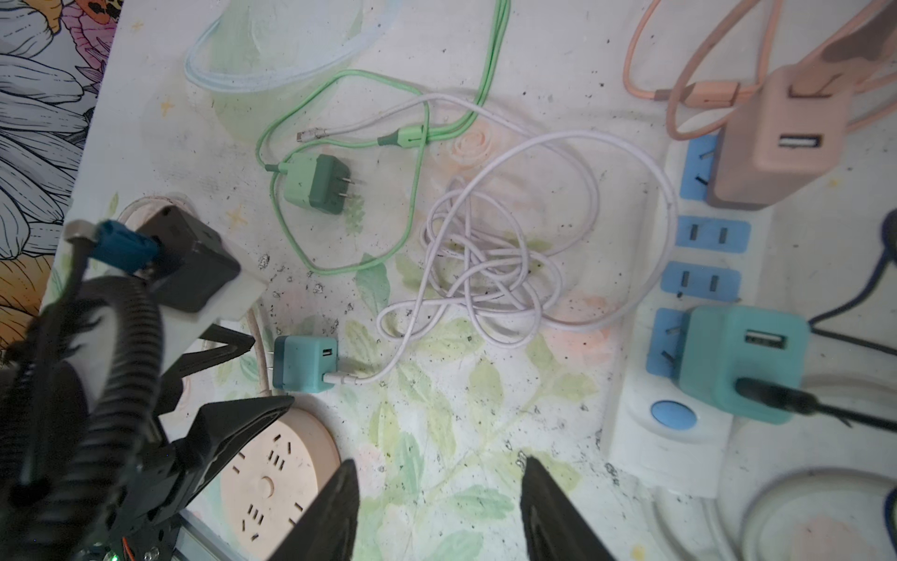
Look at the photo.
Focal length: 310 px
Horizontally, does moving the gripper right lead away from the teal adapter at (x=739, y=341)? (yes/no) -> No.
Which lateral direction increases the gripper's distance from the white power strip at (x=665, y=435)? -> left
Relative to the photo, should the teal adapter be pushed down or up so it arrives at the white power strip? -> down
